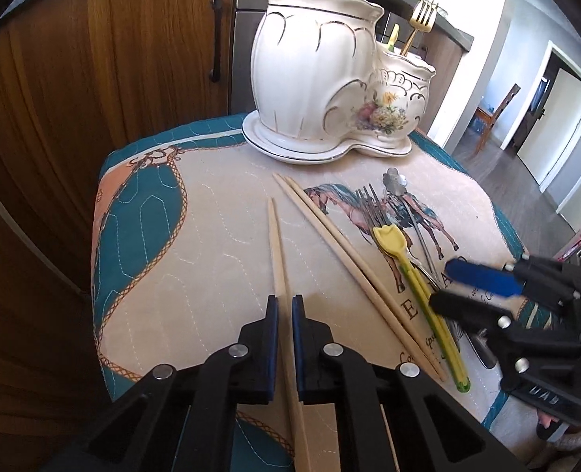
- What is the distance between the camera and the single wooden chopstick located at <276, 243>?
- 16.0 cm.
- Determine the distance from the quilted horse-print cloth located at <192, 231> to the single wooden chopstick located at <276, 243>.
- 5.8 cm.
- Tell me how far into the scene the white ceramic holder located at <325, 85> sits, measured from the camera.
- 13.7 cm.
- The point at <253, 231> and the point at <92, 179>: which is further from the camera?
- The point at <92, 179>.
